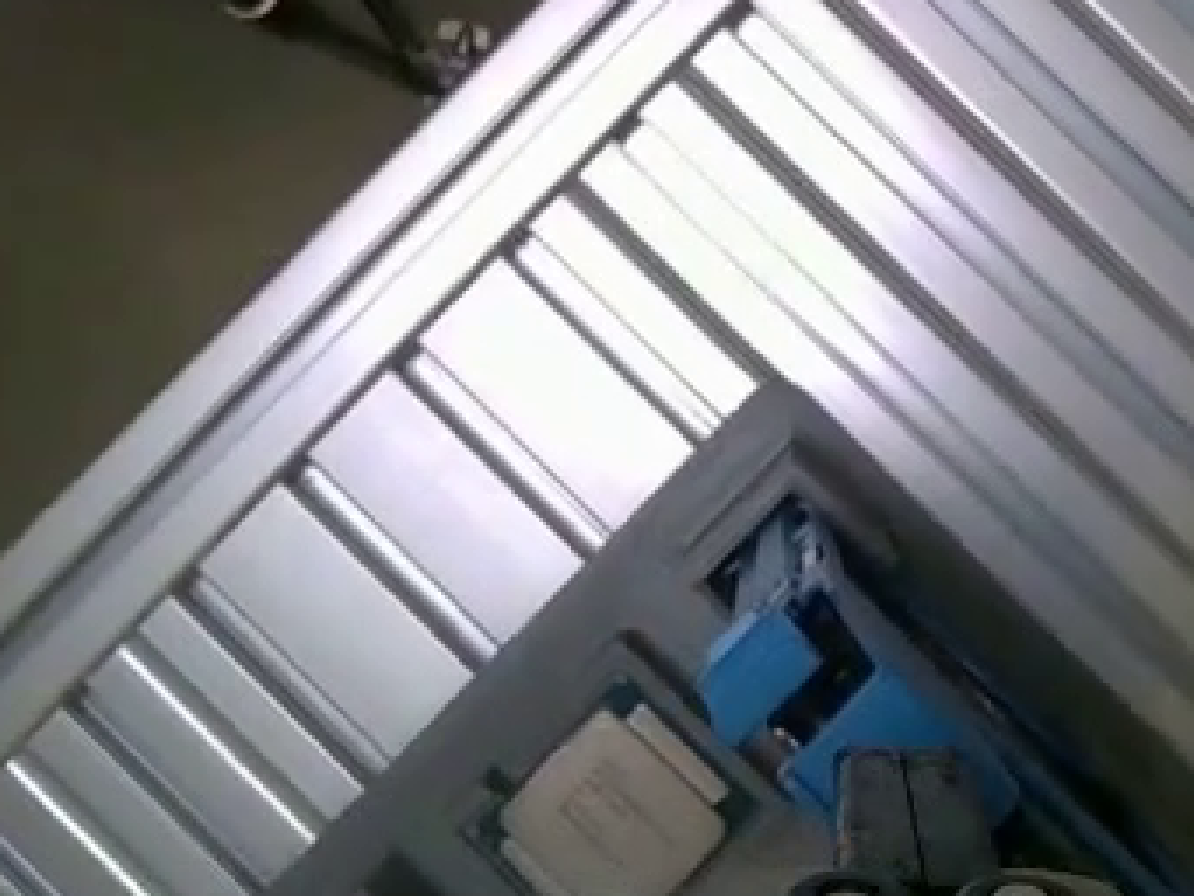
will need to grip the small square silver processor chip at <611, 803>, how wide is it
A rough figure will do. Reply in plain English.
It's about 2 inches across.
